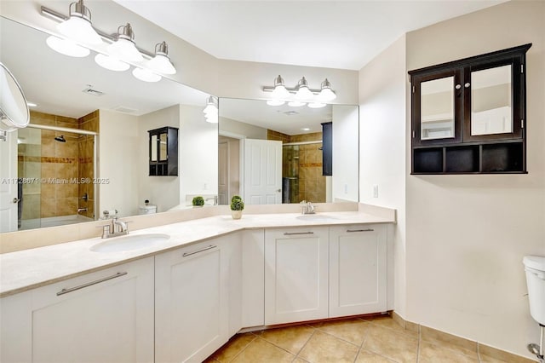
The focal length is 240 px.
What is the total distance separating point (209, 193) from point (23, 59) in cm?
145

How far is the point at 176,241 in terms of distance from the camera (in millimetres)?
1402

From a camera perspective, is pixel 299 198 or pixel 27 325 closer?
pixel 27 325

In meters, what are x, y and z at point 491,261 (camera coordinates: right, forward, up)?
(1.50, 1.62, -0.55)

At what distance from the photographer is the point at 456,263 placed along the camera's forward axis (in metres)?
1.73

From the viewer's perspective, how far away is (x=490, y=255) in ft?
5.31

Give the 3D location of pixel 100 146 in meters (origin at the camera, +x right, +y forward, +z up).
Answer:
(-1.12, 1.55, 0.23)

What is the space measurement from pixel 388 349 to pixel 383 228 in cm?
87

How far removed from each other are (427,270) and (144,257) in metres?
1.97

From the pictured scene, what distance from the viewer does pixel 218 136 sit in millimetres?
2311

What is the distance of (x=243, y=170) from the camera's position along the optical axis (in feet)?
7.89

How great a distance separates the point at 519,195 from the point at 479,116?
1.87 ft

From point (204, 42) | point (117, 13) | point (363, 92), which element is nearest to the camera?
point (117, 13)

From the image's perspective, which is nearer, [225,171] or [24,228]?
[24,228]

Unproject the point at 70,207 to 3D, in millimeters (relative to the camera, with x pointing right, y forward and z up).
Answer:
(-1211, 1413, -156)

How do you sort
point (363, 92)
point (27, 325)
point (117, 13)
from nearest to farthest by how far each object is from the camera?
point (27, 325), point (117, 13), point (363, 92)

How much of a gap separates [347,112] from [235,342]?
2346 millimetres

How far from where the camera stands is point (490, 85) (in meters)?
1.55

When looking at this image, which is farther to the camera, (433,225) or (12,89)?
(433,225)

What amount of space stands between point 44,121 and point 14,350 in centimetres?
110

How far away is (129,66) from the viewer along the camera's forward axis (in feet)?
5.37

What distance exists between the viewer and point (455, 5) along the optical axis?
62.4 inches

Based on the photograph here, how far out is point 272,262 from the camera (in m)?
1.82
